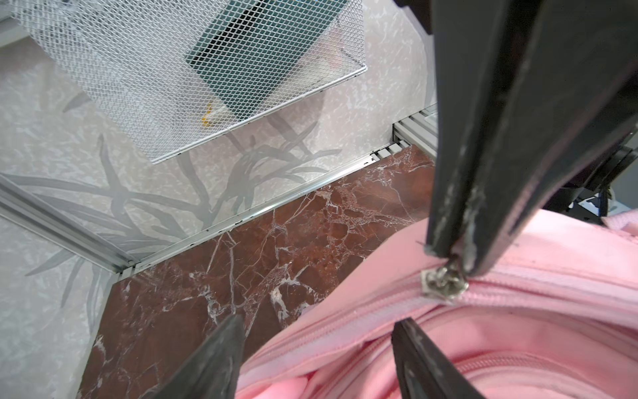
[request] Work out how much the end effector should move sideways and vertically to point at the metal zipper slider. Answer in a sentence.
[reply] Translate 38 millimeters right and 36 millimeters up.
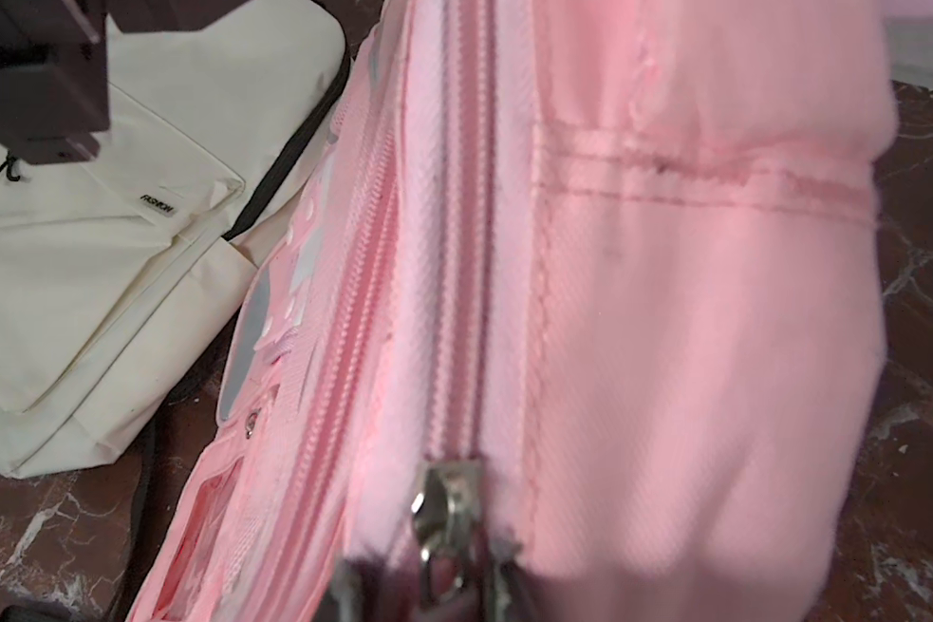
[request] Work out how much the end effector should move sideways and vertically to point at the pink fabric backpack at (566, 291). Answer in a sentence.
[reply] Translate 18 millimeters right and 43 millimeters up.
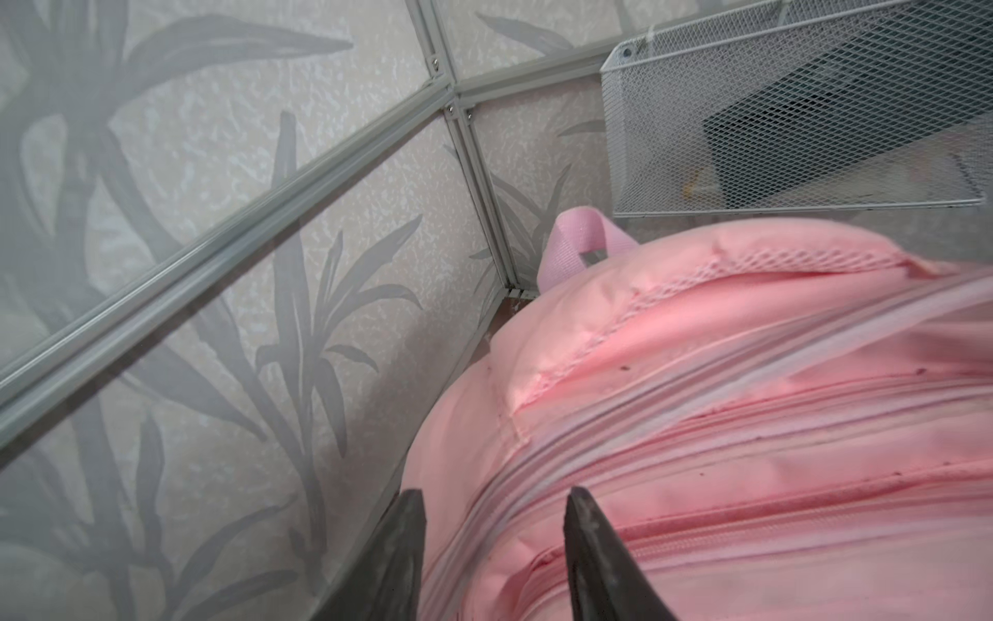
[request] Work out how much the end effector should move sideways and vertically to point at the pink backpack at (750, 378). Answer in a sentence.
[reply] Translate 85 millimeters right and 17 millimeters up.
